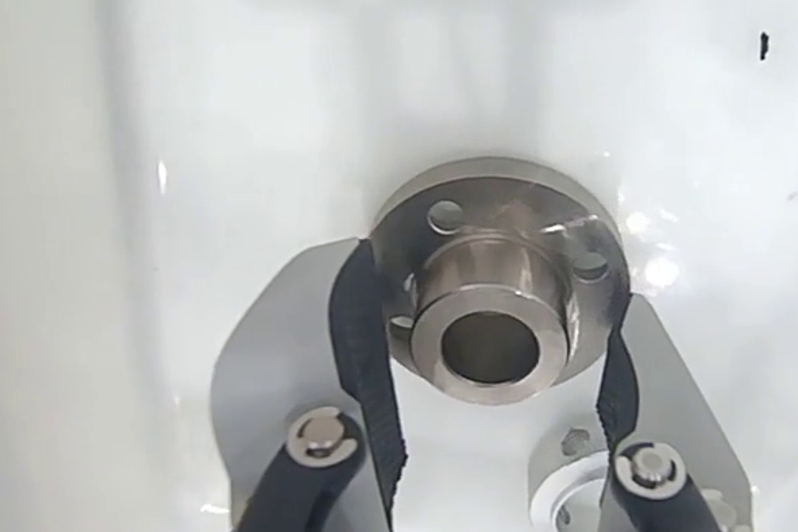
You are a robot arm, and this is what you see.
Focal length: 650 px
### What gripper opening do I need for the metal flanged hub near [504, 265]?
(a) 19 cm (b) 2 cm (c) 5 cm (d) 9 cm
c

### Tell me the distance from the viewpoint to the metal flanged hub near [504, 265].
(a) 24 cm (b) 12 cm
b

